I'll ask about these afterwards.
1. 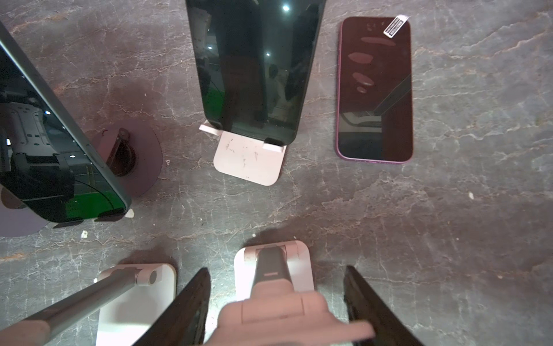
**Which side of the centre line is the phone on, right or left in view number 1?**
right

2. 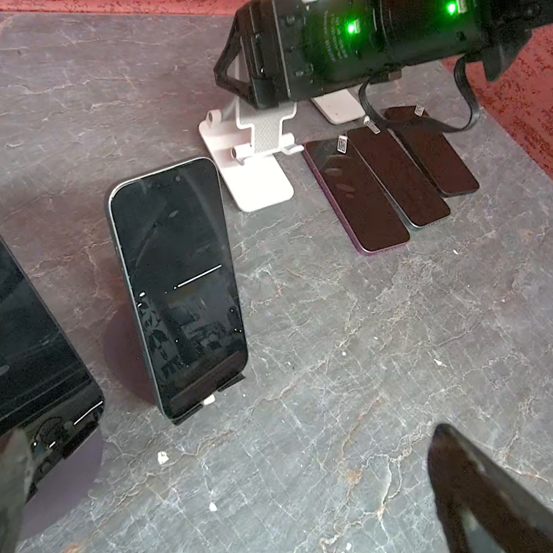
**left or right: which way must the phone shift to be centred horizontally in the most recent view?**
right

